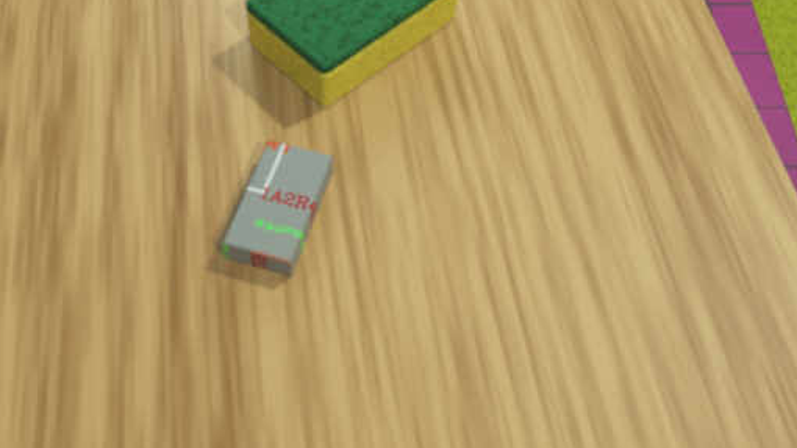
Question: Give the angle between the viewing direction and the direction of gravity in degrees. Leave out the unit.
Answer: 32

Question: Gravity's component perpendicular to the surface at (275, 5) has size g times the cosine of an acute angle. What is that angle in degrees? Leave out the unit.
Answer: 0

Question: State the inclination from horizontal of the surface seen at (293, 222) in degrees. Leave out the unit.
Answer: 0

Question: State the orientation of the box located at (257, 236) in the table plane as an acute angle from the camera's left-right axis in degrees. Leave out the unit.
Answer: 74

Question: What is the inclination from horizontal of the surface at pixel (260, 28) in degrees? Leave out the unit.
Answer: 89

